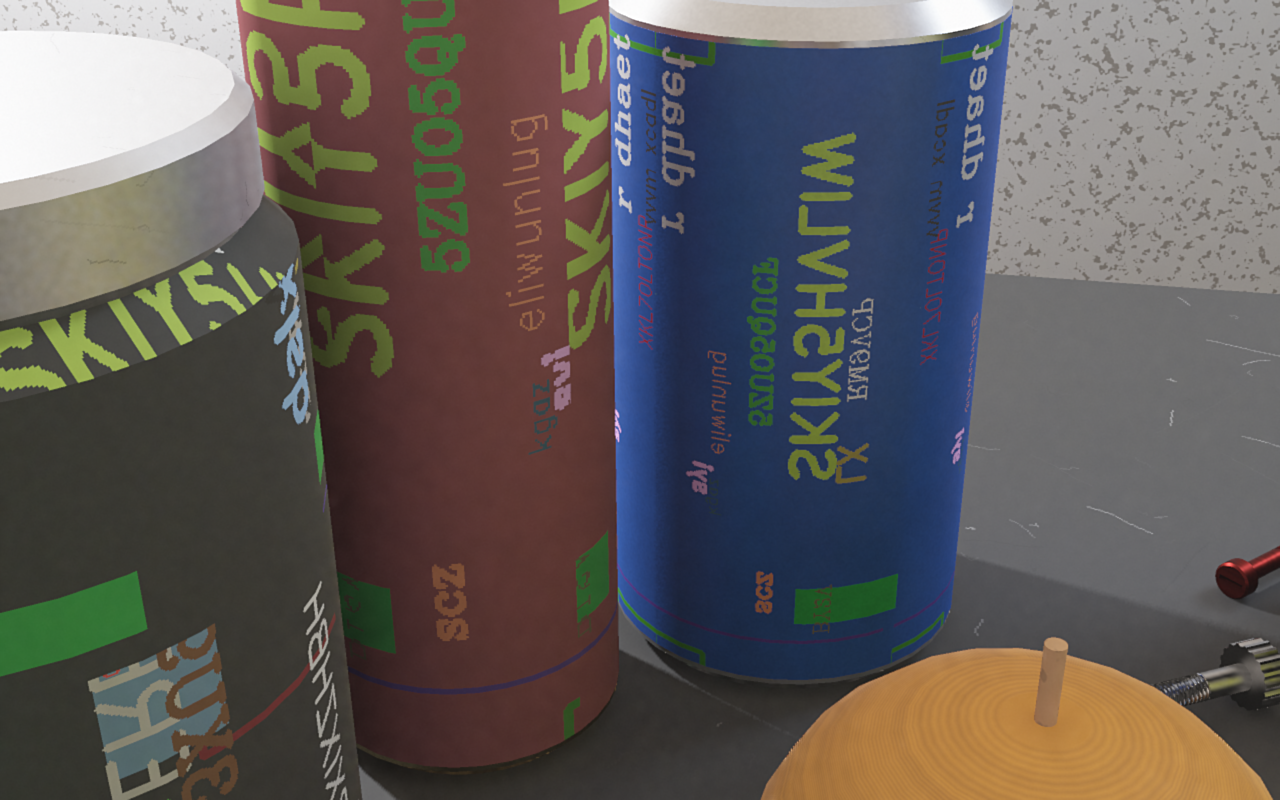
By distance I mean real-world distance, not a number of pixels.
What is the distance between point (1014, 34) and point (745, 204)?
15.91 inches

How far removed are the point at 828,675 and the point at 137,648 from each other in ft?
0.446

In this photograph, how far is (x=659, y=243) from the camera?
0.241 metres

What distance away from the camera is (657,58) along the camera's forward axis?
0.228 meters

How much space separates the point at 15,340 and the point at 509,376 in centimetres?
8.0

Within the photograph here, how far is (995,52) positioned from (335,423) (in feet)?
0.379

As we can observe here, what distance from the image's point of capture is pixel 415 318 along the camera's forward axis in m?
0.210

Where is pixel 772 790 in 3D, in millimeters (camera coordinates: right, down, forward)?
(16, 47, 181)

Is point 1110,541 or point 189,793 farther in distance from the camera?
point 1110,541

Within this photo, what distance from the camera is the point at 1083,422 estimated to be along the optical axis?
1.199 feet

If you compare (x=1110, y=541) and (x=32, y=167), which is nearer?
(x=32, y=167)

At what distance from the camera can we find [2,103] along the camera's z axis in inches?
6.71

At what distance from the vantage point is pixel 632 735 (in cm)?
26.1

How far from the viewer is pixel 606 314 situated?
0.231m

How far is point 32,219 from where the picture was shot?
0.478ft

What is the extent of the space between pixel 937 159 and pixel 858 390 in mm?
39

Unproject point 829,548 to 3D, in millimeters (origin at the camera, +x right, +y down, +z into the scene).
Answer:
(32, 25, 254)

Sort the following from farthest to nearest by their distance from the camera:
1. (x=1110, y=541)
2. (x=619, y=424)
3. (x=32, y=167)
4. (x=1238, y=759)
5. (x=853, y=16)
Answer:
(x=1110, y=541), (x=619, y=424), (x=853, y=16), (x=1238, y=759), (x=32, y=167)

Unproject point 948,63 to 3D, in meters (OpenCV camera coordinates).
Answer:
(0.046, -0.050, 0.223)

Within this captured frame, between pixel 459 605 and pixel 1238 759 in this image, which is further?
pixel 459 605

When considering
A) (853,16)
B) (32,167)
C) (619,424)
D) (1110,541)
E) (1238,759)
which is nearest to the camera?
(32,167)

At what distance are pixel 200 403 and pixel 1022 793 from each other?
0.097 m

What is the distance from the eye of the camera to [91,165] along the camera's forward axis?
150 mm
